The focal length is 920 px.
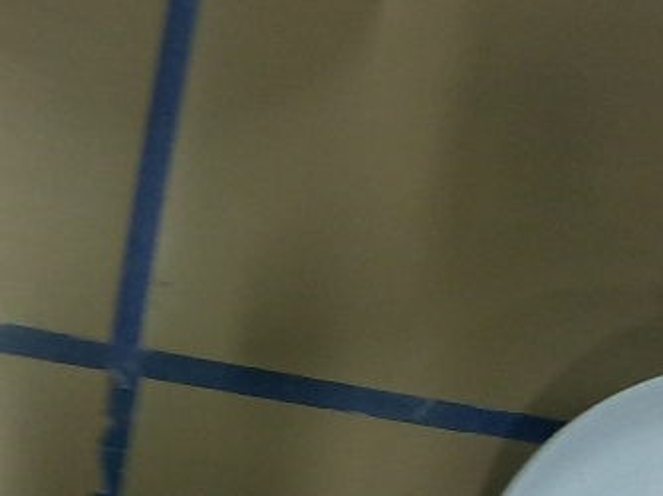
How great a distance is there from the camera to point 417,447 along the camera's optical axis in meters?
0.329

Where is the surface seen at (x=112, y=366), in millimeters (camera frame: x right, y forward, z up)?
(-74, 308, -40)

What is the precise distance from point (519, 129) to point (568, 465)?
0.396ft

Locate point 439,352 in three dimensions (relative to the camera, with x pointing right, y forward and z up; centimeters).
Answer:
(3.8, 32.7, -3.7)

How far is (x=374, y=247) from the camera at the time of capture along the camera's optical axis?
0.320 meters

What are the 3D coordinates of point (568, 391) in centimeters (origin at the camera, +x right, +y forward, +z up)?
(8.7, 33.7, -5.3)

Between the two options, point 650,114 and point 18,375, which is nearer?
point 18,375

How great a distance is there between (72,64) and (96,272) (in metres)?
0.068

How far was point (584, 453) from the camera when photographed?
1.081ft

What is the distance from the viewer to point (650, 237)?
0.337 metres

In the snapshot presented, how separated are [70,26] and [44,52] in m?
0.012

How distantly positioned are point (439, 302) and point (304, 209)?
5.9 centimetres

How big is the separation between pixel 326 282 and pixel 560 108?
0.339 ft

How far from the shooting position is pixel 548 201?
330mm

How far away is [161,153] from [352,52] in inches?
2.86

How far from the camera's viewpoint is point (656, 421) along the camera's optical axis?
1.097 feet

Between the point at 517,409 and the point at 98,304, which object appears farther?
the point at 517,409

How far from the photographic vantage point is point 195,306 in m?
0.311

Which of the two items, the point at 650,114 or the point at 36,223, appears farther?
the point at 650,114

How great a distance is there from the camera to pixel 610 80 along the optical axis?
0.330 metres

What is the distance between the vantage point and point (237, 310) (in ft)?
1.029
